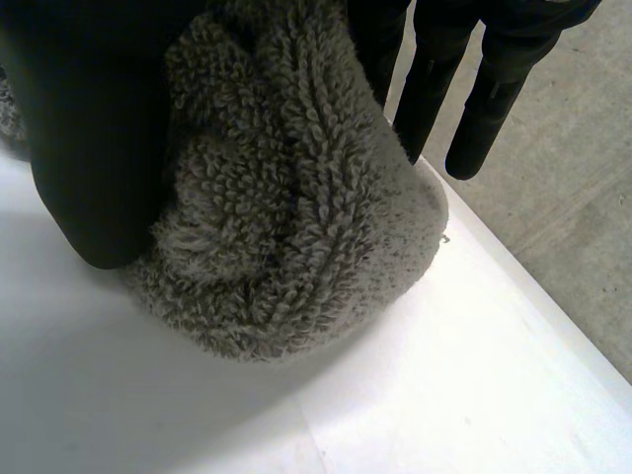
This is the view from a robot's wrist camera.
Prompt: For this image, determine the depth of the spot at pixel (627, 182). Give it in mm. Roughly is fine. Answer in JSON.
Response: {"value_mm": 505}

Prompt: Depth reading at the spot at pixel (551, 78) in mm? Roughly is fine. Answer in JSON.
Response: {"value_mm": 583}

Prompt: I want to know how far the spot at pixel (513, 167) is from the spot at pixel (625, 333). Give it in mm. Roughly is fine. Answer in JSON.
Response: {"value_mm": 270}

